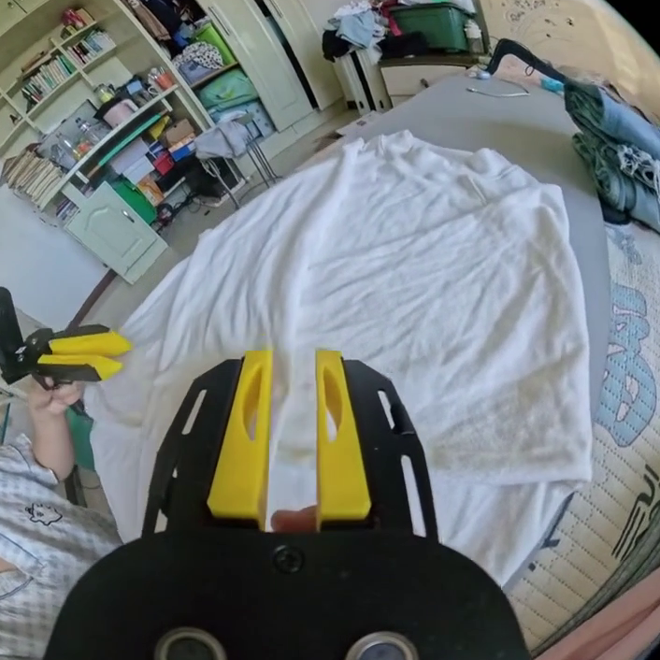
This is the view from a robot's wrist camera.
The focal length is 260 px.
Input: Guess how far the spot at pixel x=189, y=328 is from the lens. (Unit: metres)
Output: 0.301 metres.
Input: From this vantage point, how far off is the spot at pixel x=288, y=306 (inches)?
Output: 10.5 inches.
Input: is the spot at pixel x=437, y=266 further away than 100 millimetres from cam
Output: Yep.
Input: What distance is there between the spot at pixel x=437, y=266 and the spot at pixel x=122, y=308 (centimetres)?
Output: 215.8 centimetres.
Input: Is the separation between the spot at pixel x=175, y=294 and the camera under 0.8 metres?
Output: Yep.
